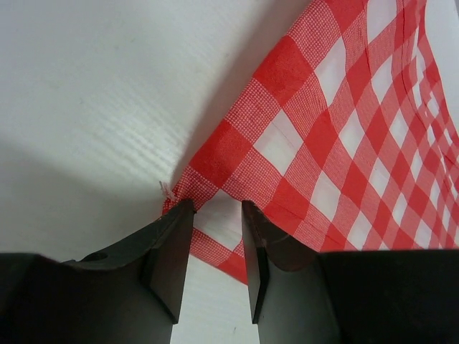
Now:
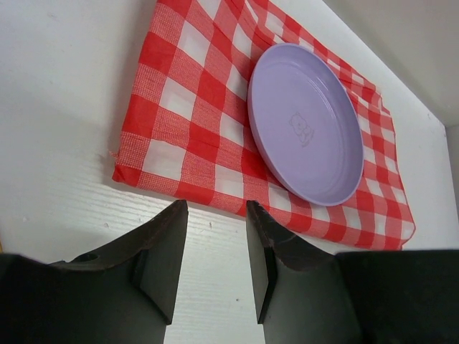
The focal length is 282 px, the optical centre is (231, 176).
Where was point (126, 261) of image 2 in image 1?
on the gripper
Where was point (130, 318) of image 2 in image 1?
on the gripper
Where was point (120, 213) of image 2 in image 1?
hidden
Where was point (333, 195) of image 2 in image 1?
hidden
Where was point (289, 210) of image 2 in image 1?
hidden
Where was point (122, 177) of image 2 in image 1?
hidden
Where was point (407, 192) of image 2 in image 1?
hidden
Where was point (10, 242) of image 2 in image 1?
out of view
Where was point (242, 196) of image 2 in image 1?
hidden
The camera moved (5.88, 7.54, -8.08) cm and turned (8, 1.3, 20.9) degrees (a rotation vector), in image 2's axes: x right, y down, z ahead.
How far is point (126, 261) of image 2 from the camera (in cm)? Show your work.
Same point in image 1: it moves with the camera, so can't triangulate
Estimated depth ≈ 6.9 cm
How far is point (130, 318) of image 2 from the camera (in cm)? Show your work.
Same point in image 1: it moves with the camera, so can't triangulate
Estimated depth ≈ 6.6 cm
